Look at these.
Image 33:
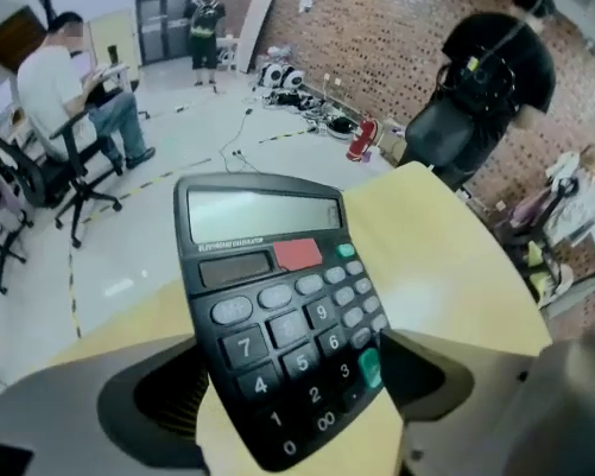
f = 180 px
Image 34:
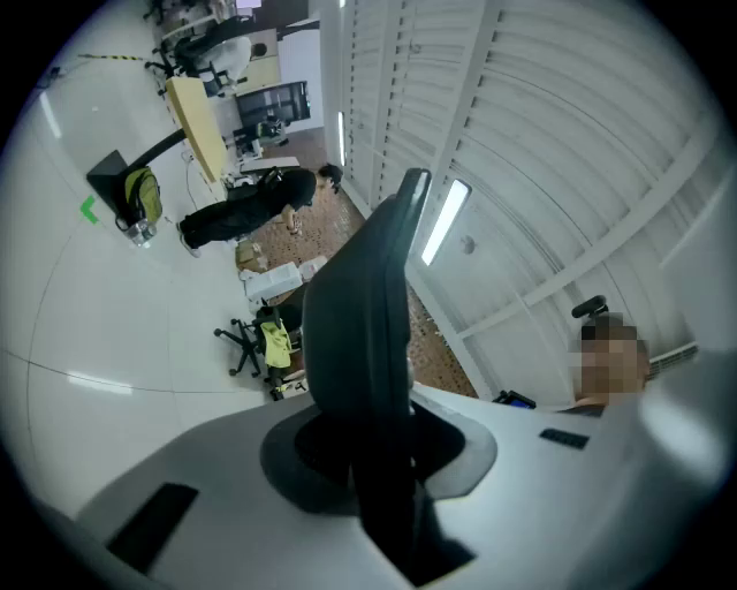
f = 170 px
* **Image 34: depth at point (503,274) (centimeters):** 167
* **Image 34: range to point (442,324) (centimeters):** 258
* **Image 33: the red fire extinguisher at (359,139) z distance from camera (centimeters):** 145
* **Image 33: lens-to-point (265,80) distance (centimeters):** 239
